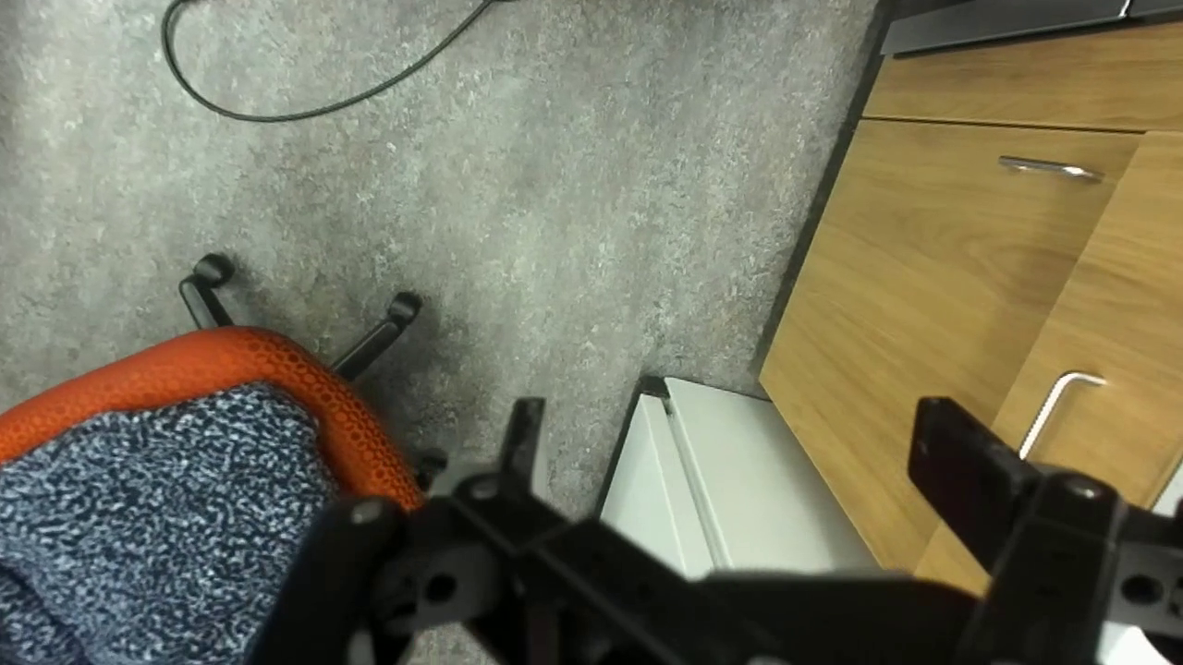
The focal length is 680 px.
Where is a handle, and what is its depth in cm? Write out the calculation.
Location: (1024, 164)
Edges: (998, 160), (1104, 176)
Size in the image = √((1104 - 998)² + (176 - 160)²) = 107 px
True size ≈ 9.5 cm
Depth = focal length × true size / size in the image = 680 × 9.5 / 107 = 60.4 cm
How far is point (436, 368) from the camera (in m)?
1.325
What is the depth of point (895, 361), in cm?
77.7
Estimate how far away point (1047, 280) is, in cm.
57.8
